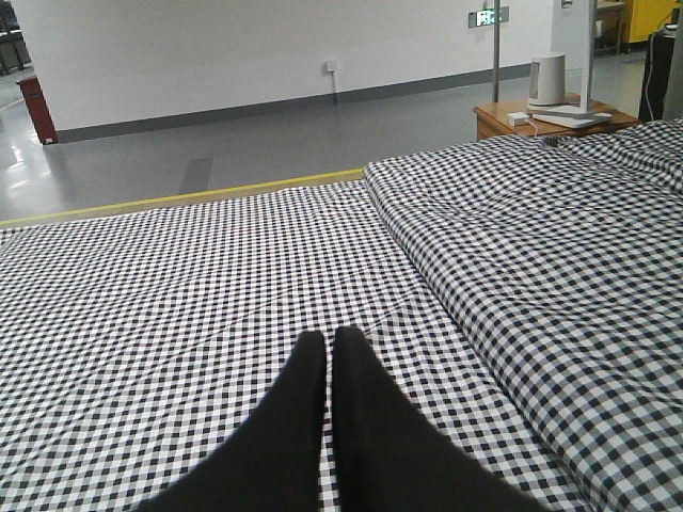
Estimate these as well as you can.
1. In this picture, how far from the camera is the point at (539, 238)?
93.3 centimetres
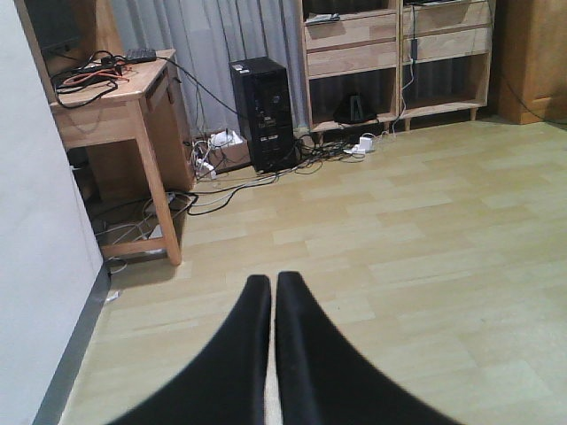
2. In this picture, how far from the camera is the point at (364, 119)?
286.9 centimetres
